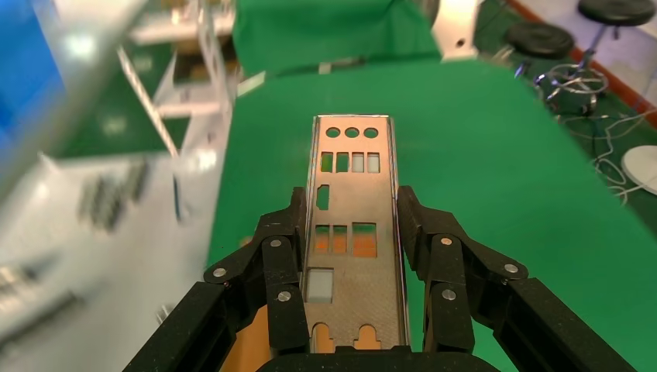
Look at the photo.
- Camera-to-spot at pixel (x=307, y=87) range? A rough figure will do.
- roughly 66 cm
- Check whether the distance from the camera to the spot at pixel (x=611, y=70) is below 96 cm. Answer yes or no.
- no
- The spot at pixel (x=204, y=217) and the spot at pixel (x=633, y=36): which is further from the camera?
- the spot at pixel (x=633, y=36)
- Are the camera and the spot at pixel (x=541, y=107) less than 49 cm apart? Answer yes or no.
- no
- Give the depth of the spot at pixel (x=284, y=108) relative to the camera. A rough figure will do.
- roughly 62 cm
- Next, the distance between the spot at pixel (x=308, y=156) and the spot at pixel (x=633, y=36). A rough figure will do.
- roughly 242 cm
